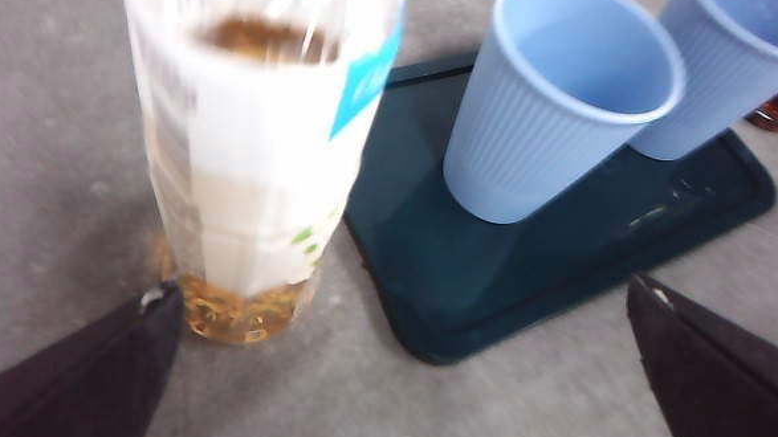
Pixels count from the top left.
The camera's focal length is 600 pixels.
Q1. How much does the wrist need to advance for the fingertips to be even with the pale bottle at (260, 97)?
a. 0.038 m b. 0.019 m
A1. b.

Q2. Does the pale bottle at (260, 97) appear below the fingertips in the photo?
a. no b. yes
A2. a.

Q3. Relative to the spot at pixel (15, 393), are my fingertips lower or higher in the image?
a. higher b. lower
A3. a.

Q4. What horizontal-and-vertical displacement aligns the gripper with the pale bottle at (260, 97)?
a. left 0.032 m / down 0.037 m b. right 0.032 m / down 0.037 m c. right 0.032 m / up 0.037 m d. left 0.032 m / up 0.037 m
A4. d.

